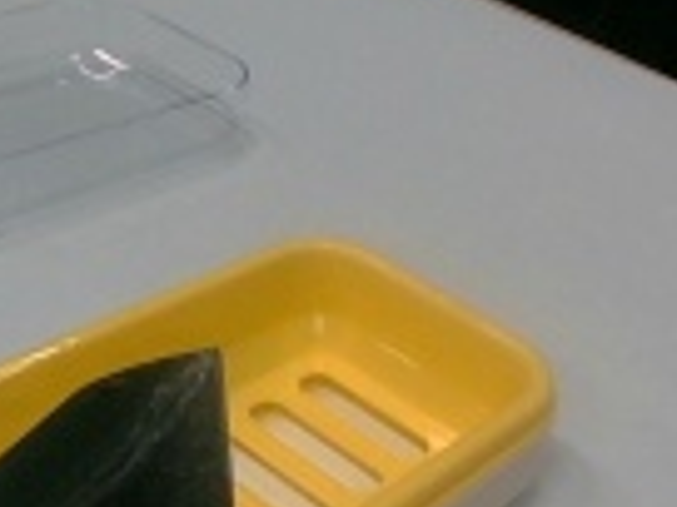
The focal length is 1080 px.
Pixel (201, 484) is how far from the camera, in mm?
88 mm

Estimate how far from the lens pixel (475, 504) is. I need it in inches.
9.7 in

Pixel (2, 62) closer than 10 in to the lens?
No

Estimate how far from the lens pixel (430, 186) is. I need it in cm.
42.1 cm

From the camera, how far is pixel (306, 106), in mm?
471 mm

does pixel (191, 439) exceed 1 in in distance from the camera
Yes

